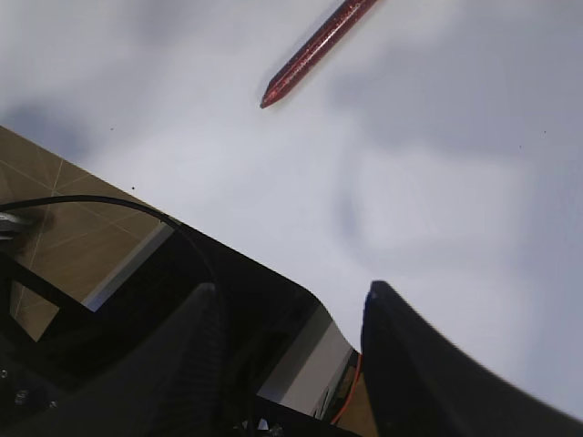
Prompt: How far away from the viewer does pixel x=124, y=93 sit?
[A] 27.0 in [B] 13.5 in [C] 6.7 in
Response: [B]

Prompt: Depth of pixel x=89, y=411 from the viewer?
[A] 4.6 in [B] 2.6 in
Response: [B]

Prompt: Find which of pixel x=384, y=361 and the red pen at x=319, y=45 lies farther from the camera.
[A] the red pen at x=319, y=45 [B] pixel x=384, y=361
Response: [A]

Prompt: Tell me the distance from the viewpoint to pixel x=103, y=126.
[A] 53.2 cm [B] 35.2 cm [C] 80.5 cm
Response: [B]

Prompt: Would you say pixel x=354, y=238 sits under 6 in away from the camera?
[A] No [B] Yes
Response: [A]

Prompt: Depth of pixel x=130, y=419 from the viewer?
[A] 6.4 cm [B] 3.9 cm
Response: [A]

